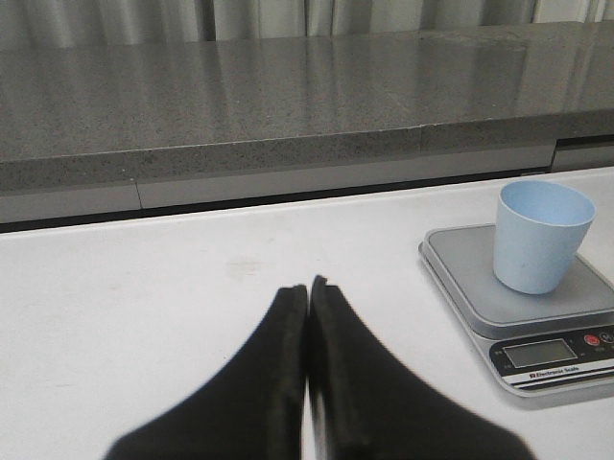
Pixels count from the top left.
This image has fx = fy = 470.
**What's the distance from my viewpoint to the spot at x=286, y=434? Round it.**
The depth is 7 cm.

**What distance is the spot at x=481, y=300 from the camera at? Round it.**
I'd say 42 cm.

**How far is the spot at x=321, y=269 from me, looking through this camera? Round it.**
The spot at x=321, y=269 sits about 52 cm away.

